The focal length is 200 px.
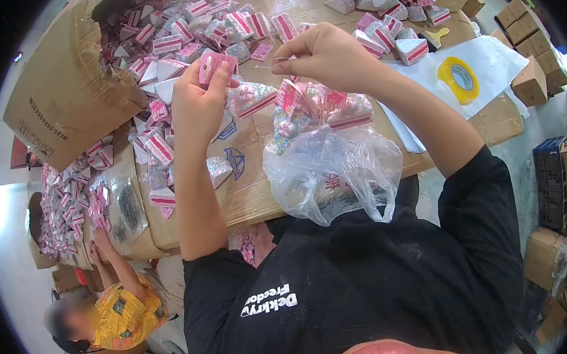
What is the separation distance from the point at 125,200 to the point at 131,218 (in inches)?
2.87

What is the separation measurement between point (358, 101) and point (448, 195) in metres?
0.232

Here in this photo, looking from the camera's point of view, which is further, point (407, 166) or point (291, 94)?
point (407, 166)

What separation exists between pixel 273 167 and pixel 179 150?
188mm

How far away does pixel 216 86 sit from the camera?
22.2cm

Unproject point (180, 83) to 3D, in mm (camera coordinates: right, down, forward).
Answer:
(-130, -121, 210)

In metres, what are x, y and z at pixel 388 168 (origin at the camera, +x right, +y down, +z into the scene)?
(0.221, -0.021, 0.383)

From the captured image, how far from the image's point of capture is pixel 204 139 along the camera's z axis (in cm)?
24.0

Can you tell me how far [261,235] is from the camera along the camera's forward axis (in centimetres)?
92.3

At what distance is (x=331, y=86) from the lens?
0.205m

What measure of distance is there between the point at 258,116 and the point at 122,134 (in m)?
0.619

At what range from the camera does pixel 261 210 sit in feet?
1.610

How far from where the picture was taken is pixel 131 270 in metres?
0.582

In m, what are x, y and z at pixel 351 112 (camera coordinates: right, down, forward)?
(0.121, -0.119, 0.337)

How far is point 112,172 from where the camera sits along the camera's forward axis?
638 mm

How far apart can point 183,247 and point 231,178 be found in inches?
9.15

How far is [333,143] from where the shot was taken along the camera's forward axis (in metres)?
0.347

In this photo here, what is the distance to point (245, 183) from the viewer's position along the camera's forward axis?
1.633 ft

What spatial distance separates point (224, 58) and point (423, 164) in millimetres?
492
